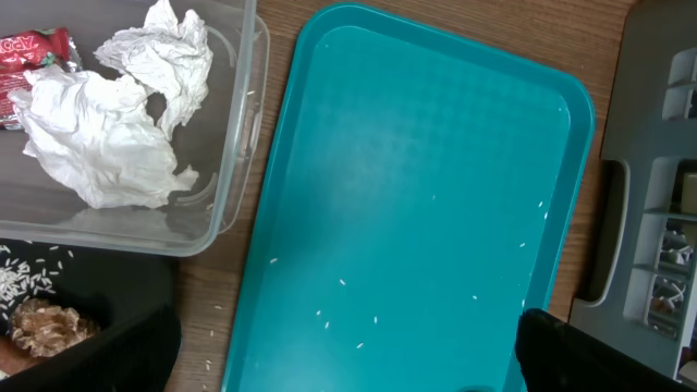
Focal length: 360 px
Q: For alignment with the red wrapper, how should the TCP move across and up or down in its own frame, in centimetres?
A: 21.9 to the left / 5.7 up
